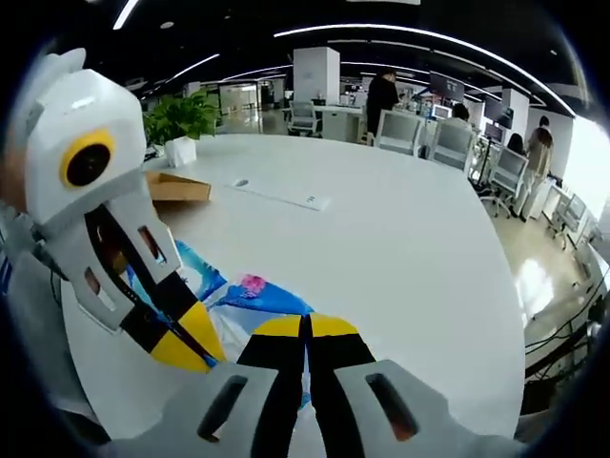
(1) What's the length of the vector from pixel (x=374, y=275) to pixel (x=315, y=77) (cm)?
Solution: About 566.4cm, straight-line.
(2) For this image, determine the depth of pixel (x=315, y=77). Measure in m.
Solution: It's about 4.299m away.
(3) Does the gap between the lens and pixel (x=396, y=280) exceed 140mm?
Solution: Yep
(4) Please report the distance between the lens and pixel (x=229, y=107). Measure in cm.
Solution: The camera is 515.7cm from pixel (x=229, y=107).
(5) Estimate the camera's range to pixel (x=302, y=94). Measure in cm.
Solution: Somewhere near 469.5cm.
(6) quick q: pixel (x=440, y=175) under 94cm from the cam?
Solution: Yep
